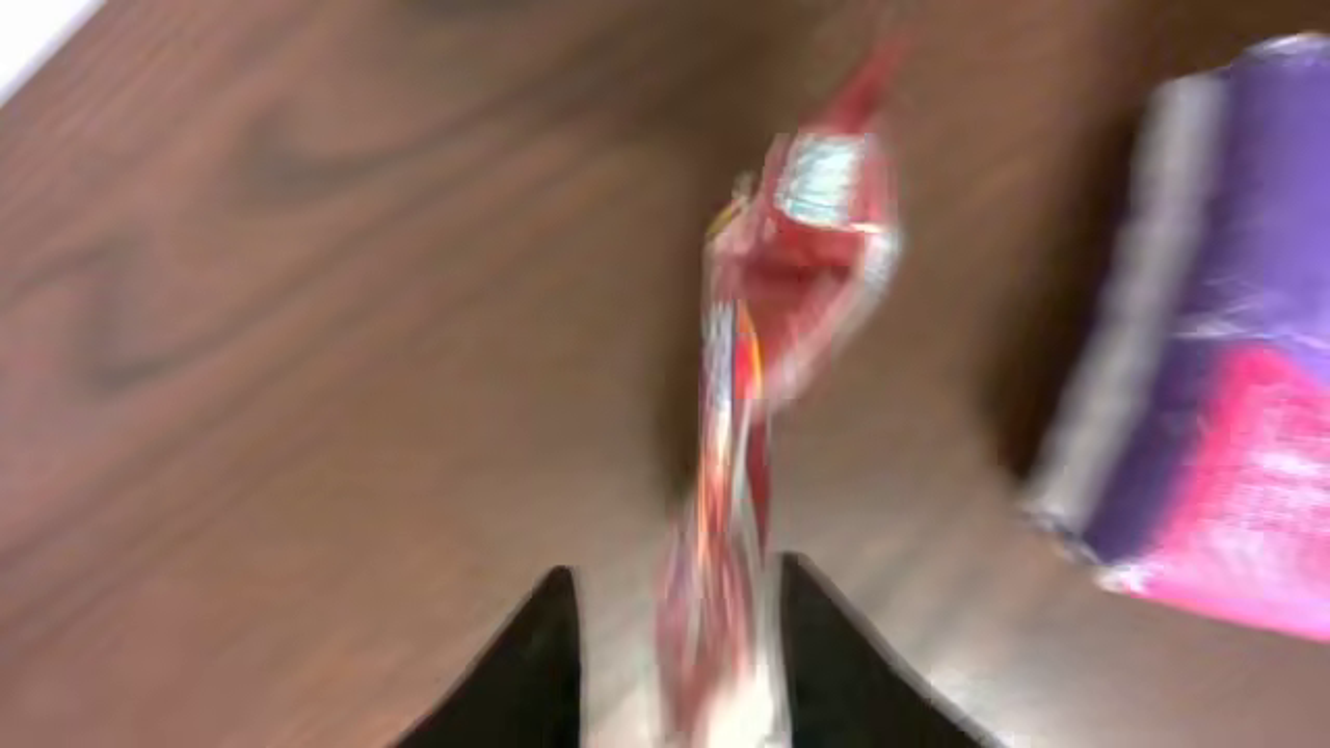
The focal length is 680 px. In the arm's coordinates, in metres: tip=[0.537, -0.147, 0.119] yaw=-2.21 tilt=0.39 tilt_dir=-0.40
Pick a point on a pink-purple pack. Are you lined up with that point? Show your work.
Pink-purple pack: at (1179, 487)
Where the gripper would land: (698, 459)
Offset right in the image ≈ 0.117 m
Offset up in the image ≈ 0.005 m, ignoring height (the point only appears below the landing spot because of the viewpoint)
Image right, in the arm's axes = (cos(yaw), sin(yaw)) = (cos(-2.21), sin(-2.21)) = (-0.597, -0.803)
Image up, in the arm's axes = (-sin(yaw), cos(yaw)) = (0.803, -0.597)
Move = offset right · image right + offset up · image up = 0.117 · (-0.597, -0.803) + 0.005 · (0.803, -0.597) = (-0.066, -0.097) m
New position = tip + move = (0.537, -0.147) + (-0.066, -0.097) = (0.471, -0.244) m
Length of the move = √((-0.066)² + (-0.097)²) = 0.117 m
Lined up (within 0.02 m)? 0.117 ≥ 0.02, so no
